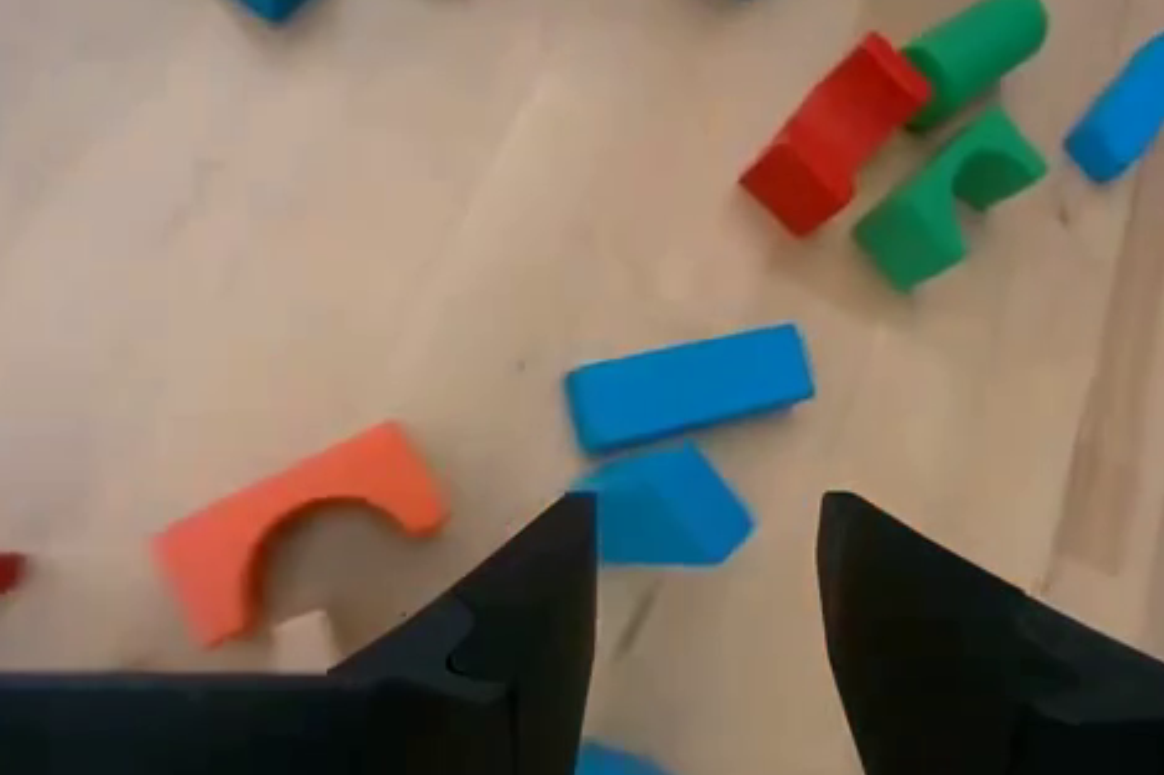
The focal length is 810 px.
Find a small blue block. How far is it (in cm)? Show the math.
Location: (1118, 127)
Endpoints: (1109, 84), (1159, 125)
Size in the image = √((1159 - 1109)² + (125 - 84)²) = 65 px
Actual size ≈ 2.6 cm
Depth = focal length · actual size / size in the image = 810 · 2.6 / 65 = 32.4 cm
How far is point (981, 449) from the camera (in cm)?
28.5
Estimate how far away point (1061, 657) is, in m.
0.063
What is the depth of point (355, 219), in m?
0.230
